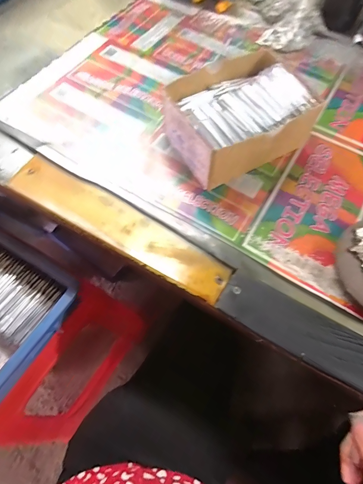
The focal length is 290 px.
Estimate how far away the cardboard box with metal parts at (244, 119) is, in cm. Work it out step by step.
Edges: (172, 147), (304, 84)
Real size ~ 18.7 cm
Apparent size = sqrt((304 - 172)**2 + (147 - 84)**2) = 146 px
Distance from the camera = focal length * real size / apparent size = 290 * 18.7 / 146 = 37.1 cm
